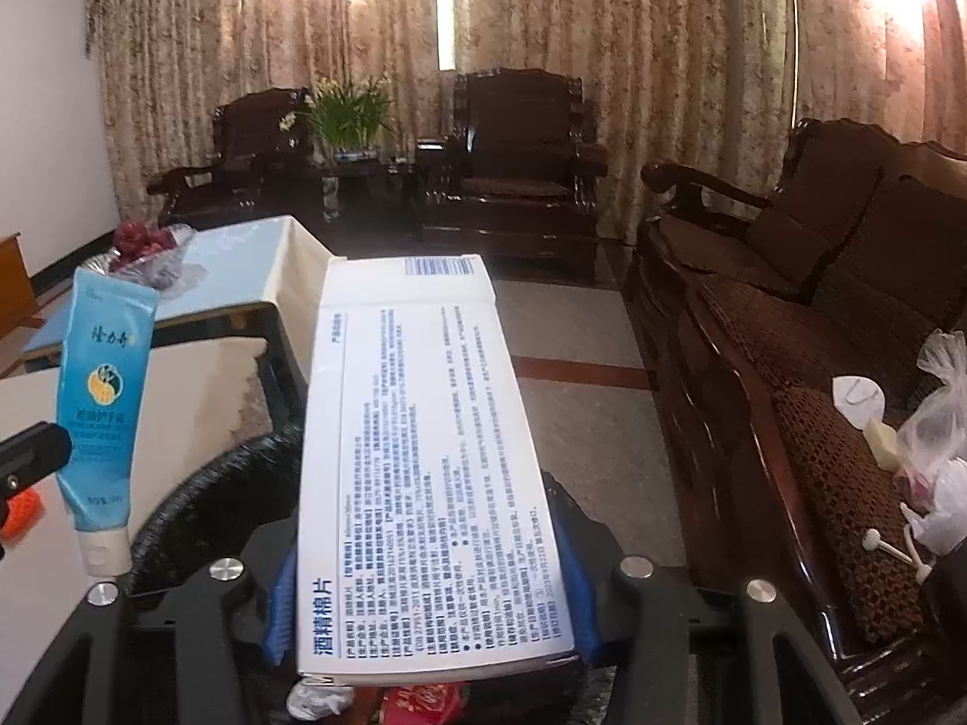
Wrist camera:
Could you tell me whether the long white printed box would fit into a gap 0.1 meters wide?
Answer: yes
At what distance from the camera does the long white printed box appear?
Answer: The depth is 0.084 meters.
